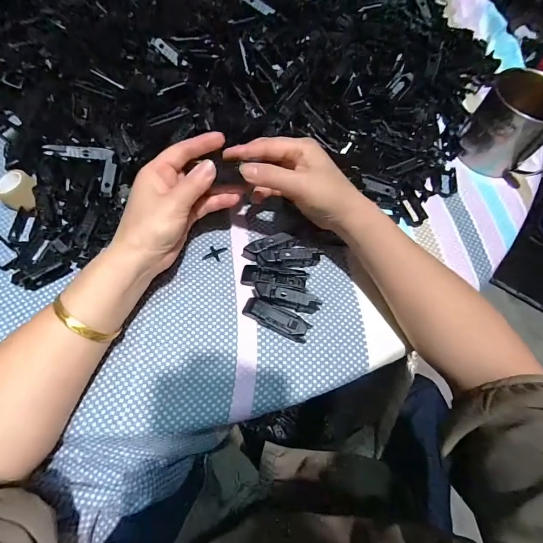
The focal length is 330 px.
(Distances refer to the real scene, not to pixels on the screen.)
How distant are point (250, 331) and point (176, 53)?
0.33 meters

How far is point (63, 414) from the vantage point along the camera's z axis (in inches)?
10.47

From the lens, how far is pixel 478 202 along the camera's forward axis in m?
0.41

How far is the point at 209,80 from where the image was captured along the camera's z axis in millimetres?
386

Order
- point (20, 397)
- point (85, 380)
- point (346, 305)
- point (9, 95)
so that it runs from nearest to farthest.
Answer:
point (20, 397) → point (85, 380) → point (346, 305) → point (9, 95)

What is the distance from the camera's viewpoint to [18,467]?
0.795 ft

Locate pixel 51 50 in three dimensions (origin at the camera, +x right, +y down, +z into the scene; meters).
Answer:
(-0.279, -0.280, 0.414)

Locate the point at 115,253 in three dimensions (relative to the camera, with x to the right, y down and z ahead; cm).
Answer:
(-12.0, -1.4, 25.1)

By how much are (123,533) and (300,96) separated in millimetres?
532

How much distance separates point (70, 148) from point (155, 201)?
16.5 cm

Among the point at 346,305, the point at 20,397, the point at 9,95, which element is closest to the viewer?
the point at 20,397

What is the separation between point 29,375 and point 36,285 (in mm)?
108

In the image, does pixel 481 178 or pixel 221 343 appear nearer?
pixel 221 343

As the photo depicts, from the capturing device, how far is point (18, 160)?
36.3 centimetres

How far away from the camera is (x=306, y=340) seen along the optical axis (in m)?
0.31

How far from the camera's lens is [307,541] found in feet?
0.91

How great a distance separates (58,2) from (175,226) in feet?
1.35

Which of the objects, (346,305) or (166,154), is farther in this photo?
(346,305)

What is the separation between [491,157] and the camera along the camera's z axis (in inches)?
16.09

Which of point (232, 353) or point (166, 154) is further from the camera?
point (232, 353)

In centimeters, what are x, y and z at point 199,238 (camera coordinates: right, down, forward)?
(-7.9, -3.6, 35.8)

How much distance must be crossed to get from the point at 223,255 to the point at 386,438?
369mm

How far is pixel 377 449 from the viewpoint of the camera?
482 mm
